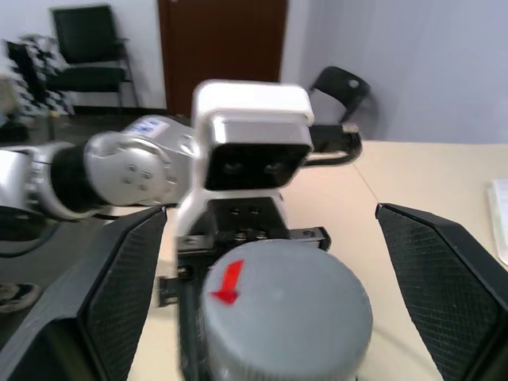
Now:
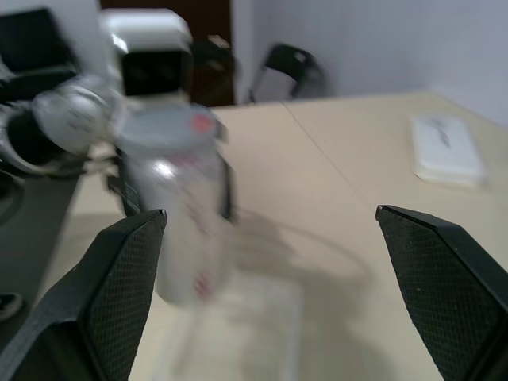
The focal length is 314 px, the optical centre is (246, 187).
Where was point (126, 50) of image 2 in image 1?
[225, 138]
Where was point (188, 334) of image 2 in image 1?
out of view
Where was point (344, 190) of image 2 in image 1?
hidden
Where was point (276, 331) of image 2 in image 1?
out of view
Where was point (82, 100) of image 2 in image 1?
[143, 154]
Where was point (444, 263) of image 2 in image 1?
on the gripper
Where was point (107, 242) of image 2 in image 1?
on the gripper
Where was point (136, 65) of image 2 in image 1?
[233, 159]
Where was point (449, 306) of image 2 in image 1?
on the gripper
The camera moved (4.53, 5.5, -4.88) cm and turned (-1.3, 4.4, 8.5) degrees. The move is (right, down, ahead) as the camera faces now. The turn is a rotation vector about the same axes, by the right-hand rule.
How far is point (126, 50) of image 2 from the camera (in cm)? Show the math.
Same point in image 1: (225, 138)
Lens distortion: small
With the camera's turn undone = (225, 138) rotated by (1.3, -4.4, -8.5) degrees = (193, 136)
Shift in y = 136 − 50 = 86 px
Pixels from centre = 136 − 187 = -51 px
Depth = (focal length × move down − pixels from centre × move ahead) / shift = (314 × 5.5 − (-51) × (-4.88)) / 86 = (1727 − 248.88) / 86 = 1478.12 / 86 = 17.2 cm
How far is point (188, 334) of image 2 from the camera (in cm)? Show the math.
Same point in image 1: out of view, so can't triangulate
Depth ≈ 28.8 cm
